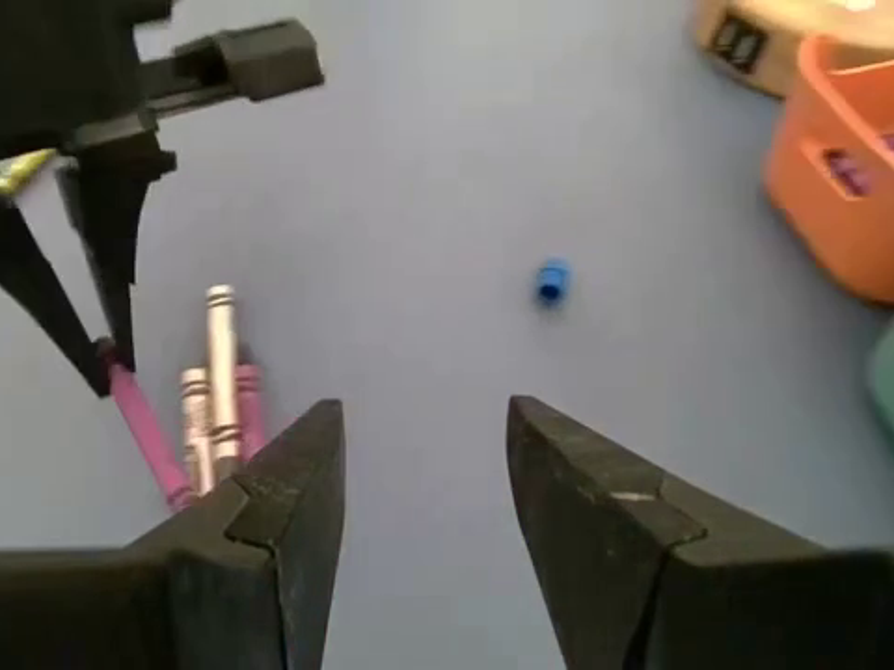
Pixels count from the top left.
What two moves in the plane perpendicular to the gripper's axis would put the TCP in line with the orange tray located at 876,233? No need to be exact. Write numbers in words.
Right by sixteen centimetres, up by two centimetres
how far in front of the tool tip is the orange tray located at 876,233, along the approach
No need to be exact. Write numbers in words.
Ten centimetres
